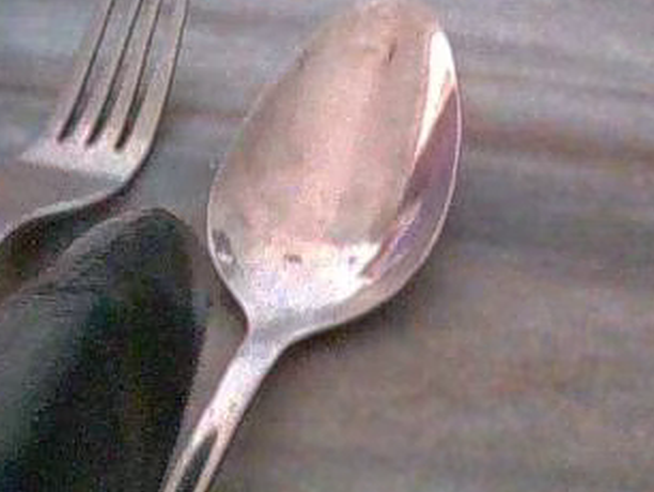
Question: Compare the depth of point (501, 452) and point (116, 69). Which is farther? Tell me briefly.
Answer: Point (116, 69) is further.

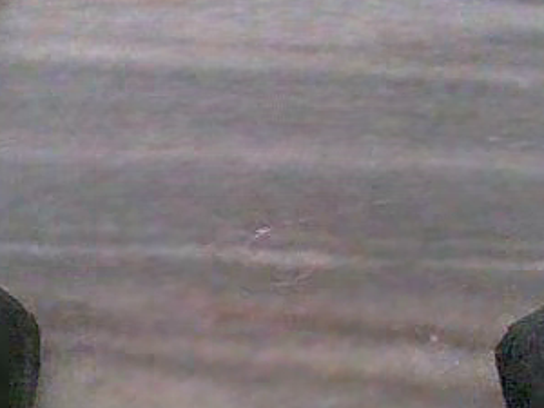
Question: Compare the depth of point (416, 294) and point (35, 378). Which is farther? Tell me briefly.
Answer: Point (416, 294) is further.

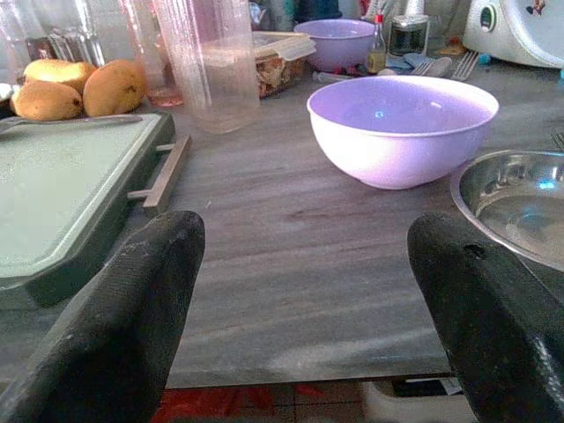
Question: Compare the depth of point (233, 389) and point (447, 322). Which is farther? Tell me briefly.
Answer: Point (233, 389) is further.

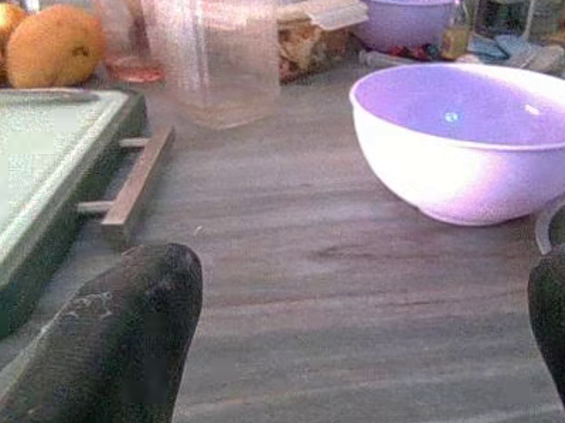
Question: Compare the depth of point (36, 183) and point (562, 378). Which is farther? Tell me briefly.
Answer: Point (36, 183) is further.

